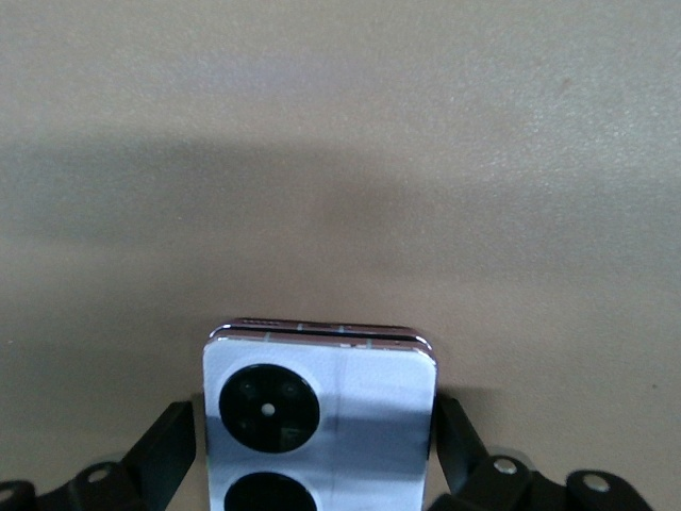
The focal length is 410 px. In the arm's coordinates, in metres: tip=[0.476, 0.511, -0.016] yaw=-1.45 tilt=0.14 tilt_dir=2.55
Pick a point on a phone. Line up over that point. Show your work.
Phone: pixel (320, 407)
Going straight down, the gripper lands at: (316, 407)
Offset right in the image ≈ 0.007 m
Offset up in the image ≈ 0.020 m
Image right, in the arm's axes = (cos(yaw), sin(yaw)) = (cos(-1.45), sin(-1.45)) = (0.121, -0.993)
Image up, in the arm's axes = (-sin(yaw), cos(yaw)) = (0.993, 0.121)
Move = offset right * image right + offset up * image up = 0.007 * (0.121, -0.993) + 0.020 * (0.993, 0.121) = (0.021, -0.005) m
Target = tip + move = (0.476, 0.511) + (0.021, -0.005) = (0.497, 0.506) m
Distance to move = sqrt(0.021^2 + (-0.005)^2) = 0.022 m
Lined up to begin with (within 0.02 m)? 0.022 >= 0.02, so no
